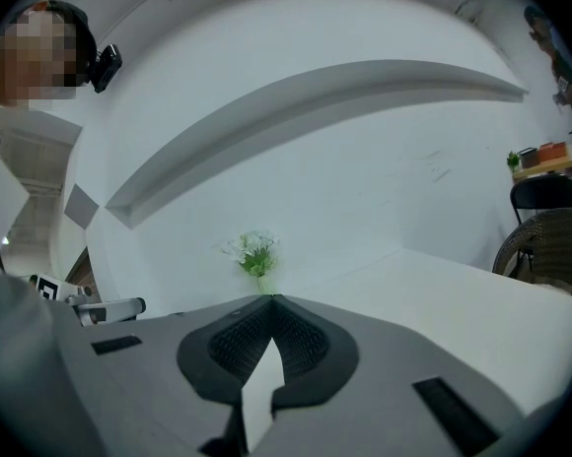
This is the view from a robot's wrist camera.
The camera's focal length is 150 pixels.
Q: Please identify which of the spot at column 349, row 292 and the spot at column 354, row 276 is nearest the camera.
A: The spot at column 349, row 292 is nearer.
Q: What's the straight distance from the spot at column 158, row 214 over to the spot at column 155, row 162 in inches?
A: Approximately 11.3 inches.
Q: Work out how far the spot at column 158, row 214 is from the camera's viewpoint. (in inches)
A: Around 25.2 inches.
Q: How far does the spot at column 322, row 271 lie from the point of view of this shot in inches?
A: About 21.9 inches from the camera.
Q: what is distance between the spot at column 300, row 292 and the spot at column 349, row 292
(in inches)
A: I get 7.5 inches.
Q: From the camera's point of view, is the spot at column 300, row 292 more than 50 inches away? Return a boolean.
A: False
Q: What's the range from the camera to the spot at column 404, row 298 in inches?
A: 11.9 inches from the camera.
